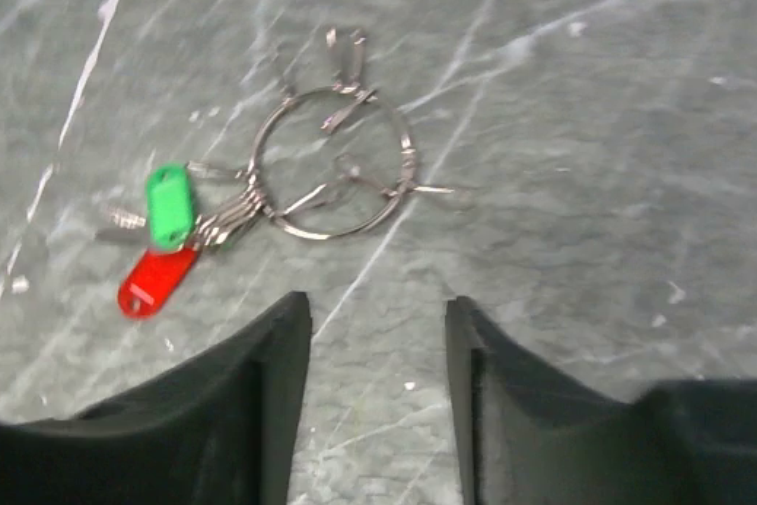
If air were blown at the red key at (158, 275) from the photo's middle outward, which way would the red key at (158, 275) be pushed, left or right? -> left
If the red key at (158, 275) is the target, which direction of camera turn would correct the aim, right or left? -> left
